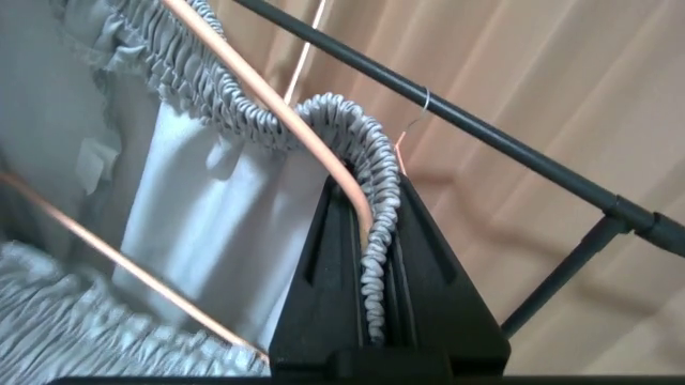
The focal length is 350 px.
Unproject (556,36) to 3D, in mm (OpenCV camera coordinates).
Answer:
(306, -223, 487)

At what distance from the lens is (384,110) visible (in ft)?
2.025

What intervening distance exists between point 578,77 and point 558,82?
0.084 ft

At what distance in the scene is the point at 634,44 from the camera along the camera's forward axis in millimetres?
462

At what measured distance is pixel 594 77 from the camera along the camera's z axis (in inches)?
19.31

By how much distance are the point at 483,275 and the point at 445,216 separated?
14.5 cm

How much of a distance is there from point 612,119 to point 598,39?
0.117 meters

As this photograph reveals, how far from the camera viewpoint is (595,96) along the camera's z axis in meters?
0.499

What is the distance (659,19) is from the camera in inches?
17.51

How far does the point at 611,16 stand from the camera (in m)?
0.457

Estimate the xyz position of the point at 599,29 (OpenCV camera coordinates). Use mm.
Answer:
(353, -224, 467)

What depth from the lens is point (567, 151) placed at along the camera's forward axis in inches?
21.08

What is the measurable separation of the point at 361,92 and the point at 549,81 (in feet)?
0.953

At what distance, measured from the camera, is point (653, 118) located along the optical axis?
19.17 inches

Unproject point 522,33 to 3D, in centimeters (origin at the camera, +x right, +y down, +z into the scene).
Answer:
(26.6, -23.4, 50.2)

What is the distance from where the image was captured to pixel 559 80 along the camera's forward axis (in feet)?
1.660
